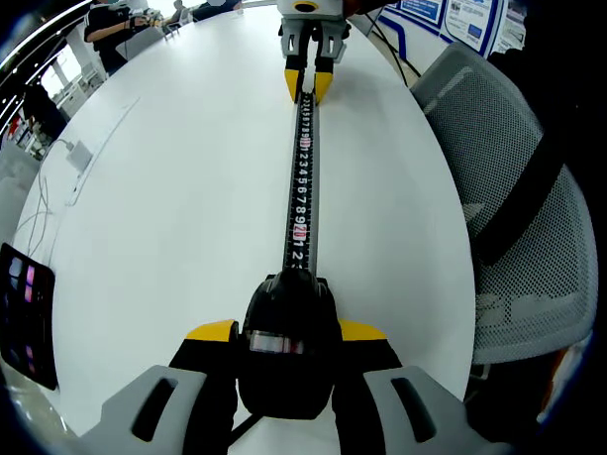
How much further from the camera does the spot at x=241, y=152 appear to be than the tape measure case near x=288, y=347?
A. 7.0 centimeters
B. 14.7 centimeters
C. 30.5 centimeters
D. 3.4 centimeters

B

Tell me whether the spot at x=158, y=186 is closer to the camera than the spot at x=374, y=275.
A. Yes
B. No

B

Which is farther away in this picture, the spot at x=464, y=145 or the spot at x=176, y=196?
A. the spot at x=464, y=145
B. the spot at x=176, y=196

A

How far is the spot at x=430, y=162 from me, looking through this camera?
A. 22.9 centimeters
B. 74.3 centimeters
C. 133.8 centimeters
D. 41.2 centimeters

A

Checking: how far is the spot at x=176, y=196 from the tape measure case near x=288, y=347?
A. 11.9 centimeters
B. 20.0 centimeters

B

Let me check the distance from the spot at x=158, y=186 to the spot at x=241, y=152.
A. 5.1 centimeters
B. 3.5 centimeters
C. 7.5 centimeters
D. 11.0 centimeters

D

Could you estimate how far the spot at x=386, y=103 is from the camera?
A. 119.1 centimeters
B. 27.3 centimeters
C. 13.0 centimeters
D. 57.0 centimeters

B

